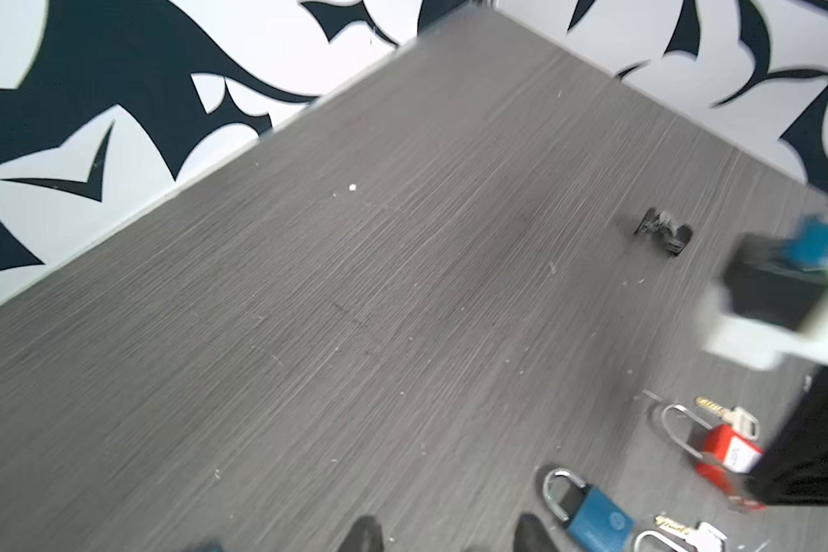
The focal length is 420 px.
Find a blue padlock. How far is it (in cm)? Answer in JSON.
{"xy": [598, 526], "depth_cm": 29.1}
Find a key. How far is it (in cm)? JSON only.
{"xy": [742, 423], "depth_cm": 35.8}
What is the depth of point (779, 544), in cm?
31.5
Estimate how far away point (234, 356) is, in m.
0.331
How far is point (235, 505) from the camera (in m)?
0.282
